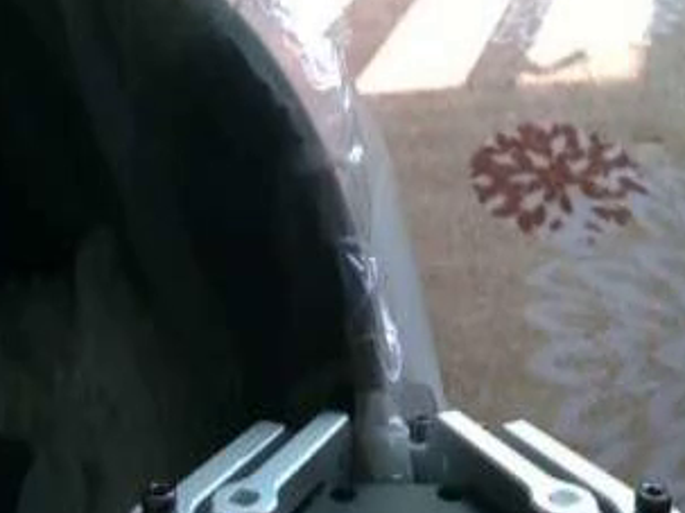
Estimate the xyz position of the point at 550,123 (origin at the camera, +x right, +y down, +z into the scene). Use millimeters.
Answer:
(282, -137, 987)

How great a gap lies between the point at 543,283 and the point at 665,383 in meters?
0.14

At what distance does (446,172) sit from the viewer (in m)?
0.92

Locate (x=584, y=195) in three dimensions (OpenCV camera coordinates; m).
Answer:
(0.288, -0.056, 0.870)

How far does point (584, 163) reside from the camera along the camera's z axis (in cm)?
91.4

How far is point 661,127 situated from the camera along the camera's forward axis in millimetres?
963

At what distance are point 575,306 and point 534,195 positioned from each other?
161mm

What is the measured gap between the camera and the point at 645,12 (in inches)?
47.63

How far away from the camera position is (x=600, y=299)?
0.75m

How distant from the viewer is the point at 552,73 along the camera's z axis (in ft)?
3.55

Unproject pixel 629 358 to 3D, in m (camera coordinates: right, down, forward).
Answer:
(0.268, 0.070, 0.693)

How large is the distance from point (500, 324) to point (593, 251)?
0.14 metres

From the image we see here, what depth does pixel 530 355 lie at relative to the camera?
704 millimetres

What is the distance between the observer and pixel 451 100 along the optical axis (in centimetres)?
104.2

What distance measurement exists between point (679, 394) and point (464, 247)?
0.25 metres

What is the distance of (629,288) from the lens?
0.76m
